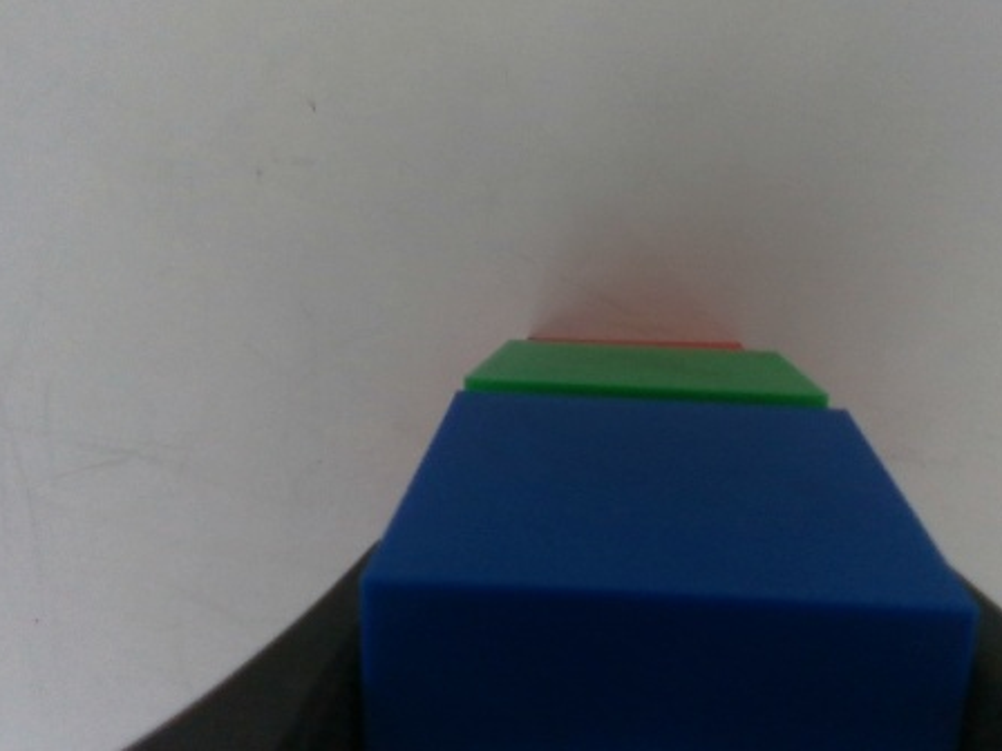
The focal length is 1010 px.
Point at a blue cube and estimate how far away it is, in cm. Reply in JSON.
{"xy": [669, 573], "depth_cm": 9.9}
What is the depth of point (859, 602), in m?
0.10
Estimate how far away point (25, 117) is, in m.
0.23
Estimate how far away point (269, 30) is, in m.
0.23
